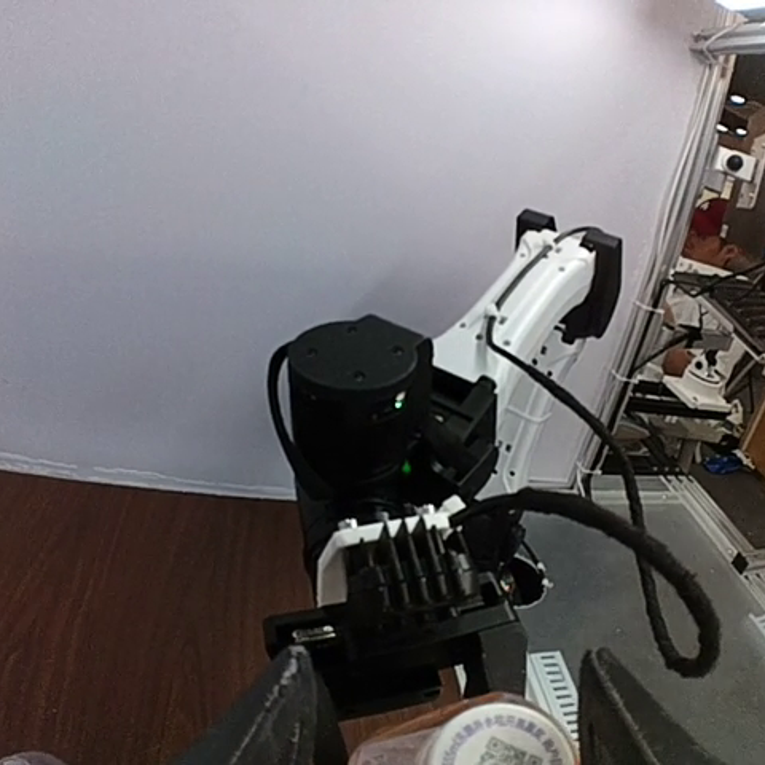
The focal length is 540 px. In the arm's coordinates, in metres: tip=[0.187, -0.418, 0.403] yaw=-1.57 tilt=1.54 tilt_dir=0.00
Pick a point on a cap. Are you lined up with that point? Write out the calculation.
Cap: pixel (499, 735)
Where the gripper would land, going straight down: (439, 698)
Gap right in the image ≈ 0.011 m
Gap up in the image ≈ -0.009 m
Image right, in the arm's axes = (cos(yaw), sin(yaw)) = (cos(-1.57), sin(-1.57)) = (0.001, -1.000)
Image up, in the arm's axes = (-sin(yaw), cos(yaw)) = (1.000, 0.001)
Move = gap right * image right + gap up * image up = 0.011 * (0.001, -1.000) + (-0.009) * (1.000, 0.001) = (-0.009, -0.011) m
Goal = tip + move = (0.187, -0.418) + (-0.009, -0.011) = (0.178, -0.429) m
Length of the move = sqrt((-0.009)^2 + (-0.011)^2) = 0.014 m
Lined up (within 0.02 m)? 0.014 < 0.02, so yes
